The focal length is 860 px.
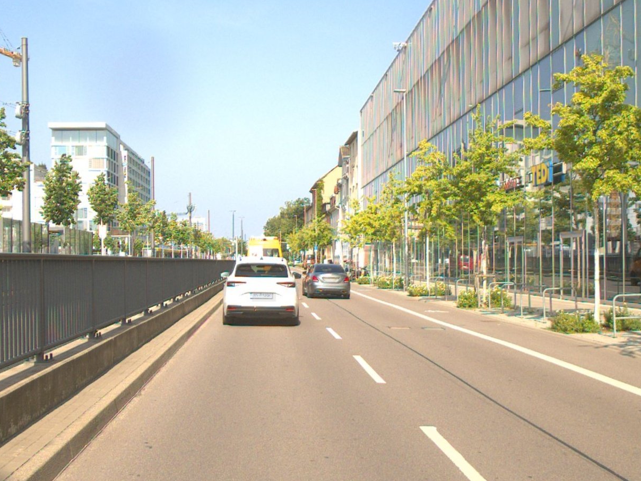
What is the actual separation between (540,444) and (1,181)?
2571 cm

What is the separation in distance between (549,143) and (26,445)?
664 inches

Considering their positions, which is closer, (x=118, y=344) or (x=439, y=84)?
(x=118, y=344)

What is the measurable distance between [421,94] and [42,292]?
2129 inches

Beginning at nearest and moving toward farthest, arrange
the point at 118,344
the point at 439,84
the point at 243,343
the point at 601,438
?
the point at 601,438 < the point at 118,344 < the point at 243,343 < the point at 439,84

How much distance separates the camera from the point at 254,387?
34.1 ft

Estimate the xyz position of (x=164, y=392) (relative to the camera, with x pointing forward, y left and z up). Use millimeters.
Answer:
(9860, 1808, -1684)

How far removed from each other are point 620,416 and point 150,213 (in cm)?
6160

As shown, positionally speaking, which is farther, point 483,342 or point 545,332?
point 545,332

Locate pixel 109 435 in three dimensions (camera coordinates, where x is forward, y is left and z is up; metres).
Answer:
(7.49, 1.87, -1.65)

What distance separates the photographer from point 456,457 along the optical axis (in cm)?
694

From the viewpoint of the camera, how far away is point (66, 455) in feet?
20.2

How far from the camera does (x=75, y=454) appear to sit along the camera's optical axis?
636cm

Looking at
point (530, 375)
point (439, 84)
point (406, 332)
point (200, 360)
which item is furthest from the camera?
point (439, 84)

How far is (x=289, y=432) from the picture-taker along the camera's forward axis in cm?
767

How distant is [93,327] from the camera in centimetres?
1041

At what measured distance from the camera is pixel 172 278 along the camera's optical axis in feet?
64.0

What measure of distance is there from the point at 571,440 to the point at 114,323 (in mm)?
6602

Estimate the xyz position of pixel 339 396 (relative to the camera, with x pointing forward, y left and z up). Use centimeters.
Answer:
(965, -22, -167)

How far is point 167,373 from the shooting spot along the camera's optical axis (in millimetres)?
11582

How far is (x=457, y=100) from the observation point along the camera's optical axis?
49.8 meters

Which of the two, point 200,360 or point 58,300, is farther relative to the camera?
point 200,360

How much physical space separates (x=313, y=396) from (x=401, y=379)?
201cm
